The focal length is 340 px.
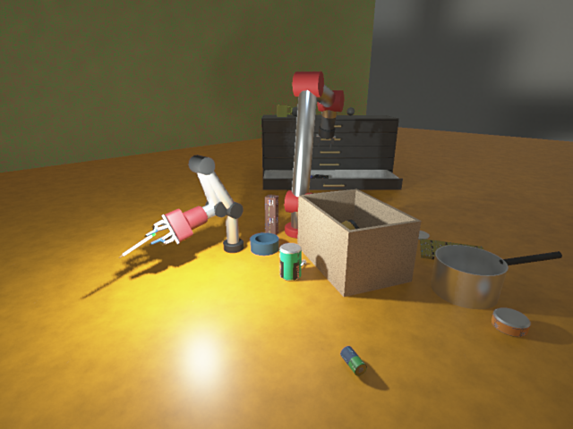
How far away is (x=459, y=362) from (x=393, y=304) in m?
0.246

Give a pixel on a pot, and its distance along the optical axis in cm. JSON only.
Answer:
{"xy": [470, 284], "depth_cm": 96.8}

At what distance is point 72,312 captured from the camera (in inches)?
38.25

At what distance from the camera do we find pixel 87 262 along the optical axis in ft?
4.102

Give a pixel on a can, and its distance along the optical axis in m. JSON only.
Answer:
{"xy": [290, 261], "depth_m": 1.103}

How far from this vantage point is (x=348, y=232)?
3.185ft

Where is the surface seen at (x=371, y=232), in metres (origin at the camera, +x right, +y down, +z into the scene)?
(0.252, 0.055, 1.000)

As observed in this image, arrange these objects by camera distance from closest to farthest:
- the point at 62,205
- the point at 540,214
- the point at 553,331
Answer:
the point at 553,331, the point at 540,214, the point at 62,205

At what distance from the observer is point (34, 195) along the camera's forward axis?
2.025 metres

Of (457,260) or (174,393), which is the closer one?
(174,393)

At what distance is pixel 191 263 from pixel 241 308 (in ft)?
1.154

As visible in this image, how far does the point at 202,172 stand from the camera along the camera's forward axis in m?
1.124

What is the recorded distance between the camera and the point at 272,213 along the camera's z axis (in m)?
1.441

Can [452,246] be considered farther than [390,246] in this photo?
Yes

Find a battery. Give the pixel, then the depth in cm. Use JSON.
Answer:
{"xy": [353, 360], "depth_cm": 76.3}

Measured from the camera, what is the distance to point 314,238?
3.956ft

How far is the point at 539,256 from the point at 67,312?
1411mm

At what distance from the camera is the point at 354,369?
2.455ft

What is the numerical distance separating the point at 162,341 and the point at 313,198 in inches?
28.93

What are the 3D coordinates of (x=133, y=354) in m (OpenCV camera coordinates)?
(-0.372, 0.341, 0.819)
